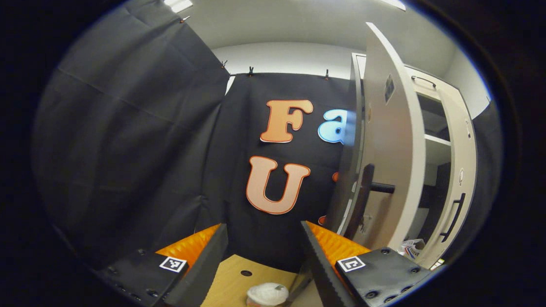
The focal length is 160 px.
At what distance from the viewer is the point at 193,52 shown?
0.570 metres

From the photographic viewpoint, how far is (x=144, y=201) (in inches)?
18.23

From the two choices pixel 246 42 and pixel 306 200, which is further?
pixel 246 42

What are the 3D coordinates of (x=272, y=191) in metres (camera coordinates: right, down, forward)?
(-0.001, 0.226, 0.793)

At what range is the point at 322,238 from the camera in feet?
0.352

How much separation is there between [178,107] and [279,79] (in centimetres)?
66.5

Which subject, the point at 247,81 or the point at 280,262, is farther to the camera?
the point at 247,81

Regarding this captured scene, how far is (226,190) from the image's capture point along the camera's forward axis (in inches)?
33.60

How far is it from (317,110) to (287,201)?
0.579 metres

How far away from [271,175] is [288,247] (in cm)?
47.5

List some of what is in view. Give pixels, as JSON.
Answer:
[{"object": "table", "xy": [225, 288]}, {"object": "shoe", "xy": [267, 295]}]

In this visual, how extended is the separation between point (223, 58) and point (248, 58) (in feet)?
1.026

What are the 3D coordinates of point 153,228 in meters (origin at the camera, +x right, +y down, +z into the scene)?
(-0.545, 0.400, 0.483)

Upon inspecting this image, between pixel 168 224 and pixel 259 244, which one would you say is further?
pixel 259 244

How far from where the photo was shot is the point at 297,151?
809 millimetres

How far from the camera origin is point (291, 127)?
0.846m

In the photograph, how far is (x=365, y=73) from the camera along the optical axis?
0.376m

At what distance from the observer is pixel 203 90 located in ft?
2.478
